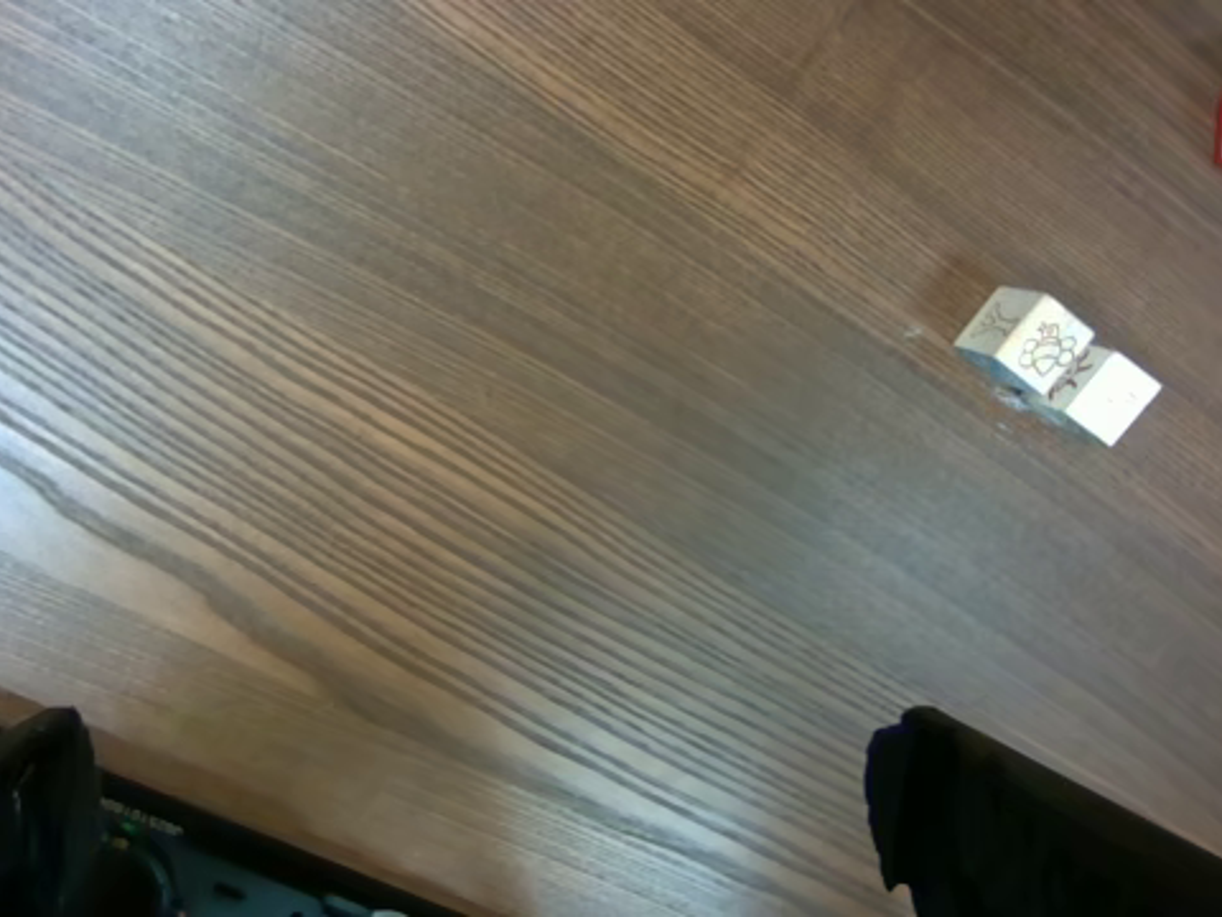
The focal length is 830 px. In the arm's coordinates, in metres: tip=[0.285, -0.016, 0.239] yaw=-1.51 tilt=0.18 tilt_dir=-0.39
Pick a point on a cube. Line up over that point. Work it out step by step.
Cube: at (1024, 340)
Where the gripper would land: (447, 360)
Error right in the image ~ 0.226 m
Error up in the image ~ 0.013 m
Image right, in the arm's axes = (cos(yaw), sin(yaw)) = (cos(-1.51), sin(-1.51)) = (0.061, -0.998)
Image up, in the arm's axes = (-sin(yaw), cos(yaw)) = (0.998, 0.061)
Move = error right * image right + error up * image up = 0.226 * (0.061, -0.998) + 0.013 * (0.998, 0.061) = (0.027, -0.225) m
Goal = tip + move = (0.285, -0.016) + (0.027, -0.225) = (0.312, -0.241) m
Length of the move = sqrt(0.027**2 + (-0.225)**2) = 0.227 m
Lined up before moving (within 0.02 m)? 0.227 >= 0.02, so no
